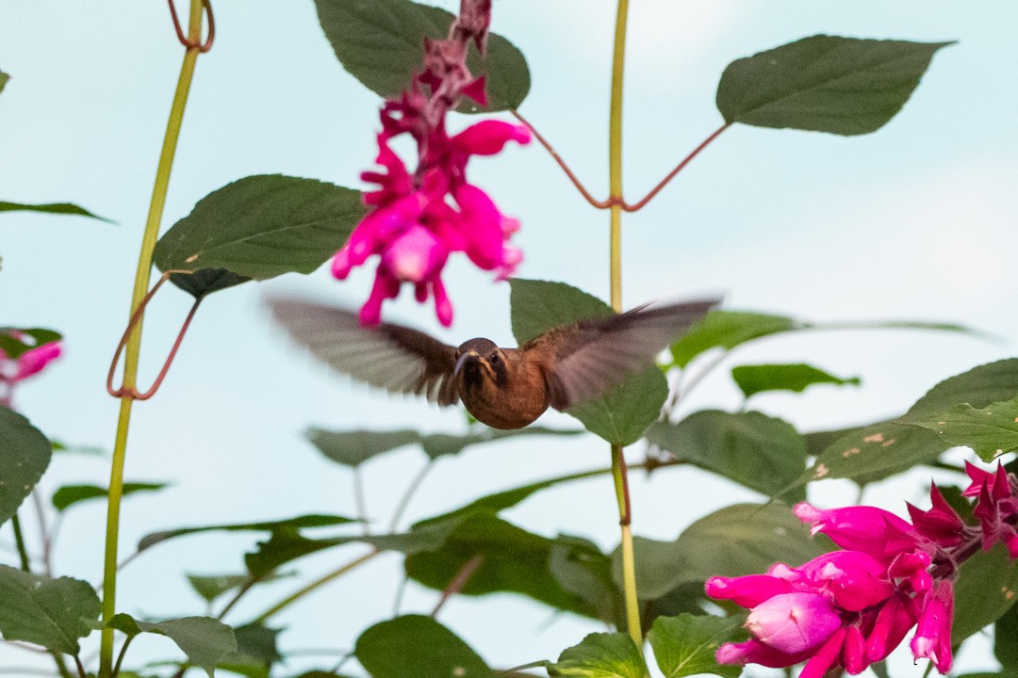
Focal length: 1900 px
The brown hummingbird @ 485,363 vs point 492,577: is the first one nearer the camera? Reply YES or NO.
YES
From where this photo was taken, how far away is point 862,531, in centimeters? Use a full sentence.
In this image, the depth of point 862,531 is roughly 49.6cm.
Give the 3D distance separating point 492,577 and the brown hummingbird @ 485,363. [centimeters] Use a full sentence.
A string stretched from point 492,577 to the brown hummingbird @ 485,363 would measure 22.0cm.
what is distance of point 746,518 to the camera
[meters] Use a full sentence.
Point 746,518 appears at a camera distance of 0.612m.
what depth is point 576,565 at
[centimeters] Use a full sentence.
Point 576,565 appears at a camera distance of 68.9cm.
